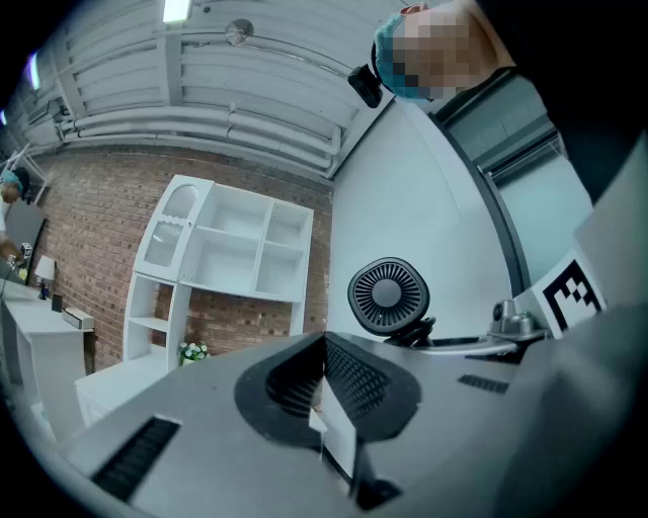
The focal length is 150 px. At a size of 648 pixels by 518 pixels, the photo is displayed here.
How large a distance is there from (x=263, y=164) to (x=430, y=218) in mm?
1575

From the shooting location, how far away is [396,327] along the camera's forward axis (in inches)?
4.34

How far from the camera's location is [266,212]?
93.9 cm

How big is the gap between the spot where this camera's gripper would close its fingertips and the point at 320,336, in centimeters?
1.4

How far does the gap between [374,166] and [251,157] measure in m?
1.197

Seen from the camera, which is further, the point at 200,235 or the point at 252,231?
the point at 252,231

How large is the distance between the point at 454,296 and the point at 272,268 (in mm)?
1070

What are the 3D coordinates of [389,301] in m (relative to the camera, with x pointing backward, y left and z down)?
(-0.122, -0.057, 0.038)

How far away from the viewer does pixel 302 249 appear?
0.980 meters

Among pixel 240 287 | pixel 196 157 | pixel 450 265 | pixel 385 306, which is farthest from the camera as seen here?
pixel 196 157

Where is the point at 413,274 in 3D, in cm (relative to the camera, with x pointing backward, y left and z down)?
(-12.3, -8.0, 1.5)

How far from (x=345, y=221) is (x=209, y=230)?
3.372 feet

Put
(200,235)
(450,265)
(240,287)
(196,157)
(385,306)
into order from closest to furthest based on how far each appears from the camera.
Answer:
(385,306)
(450,265)
(200,235)
(240,287)
(196,157)

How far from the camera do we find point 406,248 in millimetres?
720

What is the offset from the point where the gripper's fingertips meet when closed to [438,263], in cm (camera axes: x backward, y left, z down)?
(-44.5, -47.9, -3.1)

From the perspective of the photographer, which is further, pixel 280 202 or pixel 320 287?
pixel 320 287

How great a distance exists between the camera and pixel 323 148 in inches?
45.90

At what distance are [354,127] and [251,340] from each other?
198.4cm

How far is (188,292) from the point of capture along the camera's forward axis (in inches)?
29.87

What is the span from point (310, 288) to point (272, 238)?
51.0 cm

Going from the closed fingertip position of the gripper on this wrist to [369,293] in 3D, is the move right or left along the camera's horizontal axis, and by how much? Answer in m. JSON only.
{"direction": "right", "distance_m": 0.033}

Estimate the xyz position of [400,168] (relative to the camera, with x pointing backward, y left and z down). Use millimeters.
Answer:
(-827, -489, -570)

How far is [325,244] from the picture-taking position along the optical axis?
1.432 m

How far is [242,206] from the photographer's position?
103.6 cm

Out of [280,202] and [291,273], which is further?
[291,273]

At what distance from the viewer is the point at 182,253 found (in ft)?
2.101

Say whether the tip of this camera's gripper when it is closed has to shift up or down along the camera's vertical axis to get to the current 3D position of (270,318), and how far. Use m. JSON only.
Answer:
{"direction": "down", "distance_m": 0.389}
